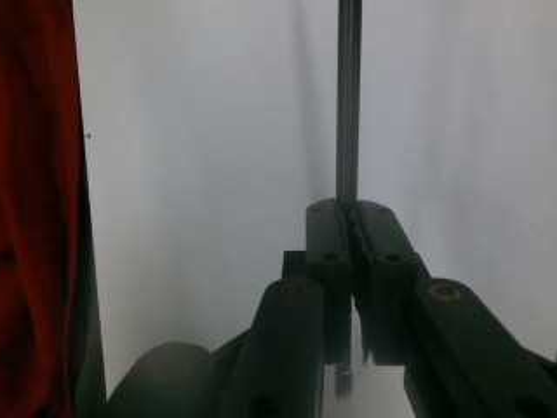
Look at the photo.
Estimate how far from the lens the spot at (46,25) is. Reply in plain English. The camera depth at the spot at (46,25) is 25.7cm.
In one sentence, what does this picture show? A dark two-fingered gripper is holding a slim metallic-looking rod in front of a pale background, with red cloth at the left.
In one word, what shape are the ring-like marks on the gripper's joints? Round
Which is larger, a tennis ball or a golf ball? A tennis ball is larger than a golf ball.
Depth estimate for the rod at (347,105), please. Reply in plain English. The z-distance from the camera to the rod at (347,105) is 9.1cm.
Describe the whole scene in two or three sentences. A dark robotic gripper reaches up from the bottom of the view, with its two fingers closed around a thin, upright grey rod. Behind it is a plain, pale surface with soft shadows. A strip of red fabric hangs along the left edge.
